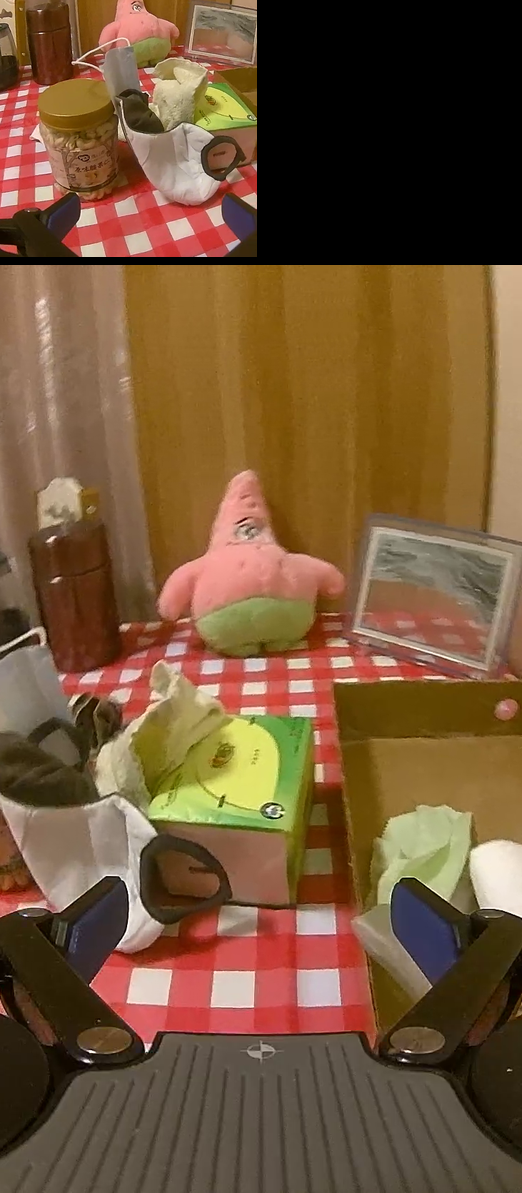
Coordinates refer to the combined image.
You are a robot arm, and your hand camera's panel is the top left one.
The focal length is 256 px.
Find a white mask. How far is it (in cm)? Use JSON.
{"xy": [186, 164], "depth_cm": 33.1}
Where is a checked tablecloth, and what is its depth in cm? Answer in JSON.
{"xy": [148, 236], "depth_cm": 29.5}
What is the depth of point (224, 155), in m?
0.360
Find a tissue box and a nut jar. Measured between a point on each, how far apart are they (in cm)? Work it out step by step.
Tissue box: at (230, 116), depth ≈ 34.4 cm
Nut jar: at (79, 140), depth ≈ 28.0 cm
Gap in the image plane ≈ 19.4 cm
Depth gap = 34.4 - 28.0 = 6.4 cm
Distance = sqrt(gap in the image plane^2 + depth gap^2) = sqrt(19.4^2 + 6.4^2) = 20.4 cm
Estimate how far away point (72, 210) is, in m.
0.123
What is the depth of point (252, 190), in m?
0.347
